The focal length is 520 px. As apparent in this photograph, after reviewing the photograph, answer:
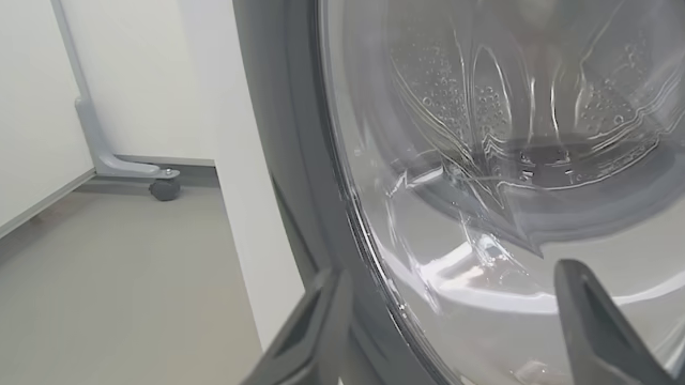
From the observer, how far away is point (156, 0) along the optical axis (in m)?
0.984

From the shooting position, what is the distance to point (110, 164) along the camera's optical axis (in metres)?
1.164

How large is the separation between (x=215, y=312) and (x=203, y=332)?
3.9 centimetres

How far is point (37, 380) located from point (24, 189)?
413 mm

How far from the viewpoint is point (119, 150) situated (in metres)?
1.149

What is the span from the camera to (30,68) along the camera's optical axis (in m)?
0.998

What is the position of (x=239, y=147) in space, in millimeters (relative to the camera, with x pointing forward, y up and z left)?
(445, 36, 80)

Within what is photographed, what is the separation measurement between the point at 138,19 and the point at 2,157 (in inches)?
12.60

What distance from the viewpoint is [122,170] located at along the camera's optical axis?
3.817 feet

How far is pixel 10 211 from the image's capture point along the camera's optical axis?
979 mm

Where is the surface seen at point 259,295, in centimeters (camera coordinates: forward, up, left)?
(52.0, -9.9, 7.7)

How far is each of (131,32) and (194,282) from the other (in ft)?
1.552

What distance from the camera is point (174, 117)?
1.078 meters

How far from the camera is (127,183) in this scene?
1.159 m

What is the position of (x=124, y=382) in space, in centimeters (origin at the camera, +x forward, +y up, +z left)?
(68.9, -23.5, 26.4)

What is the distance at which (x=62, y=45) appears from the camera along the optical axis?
1053mm
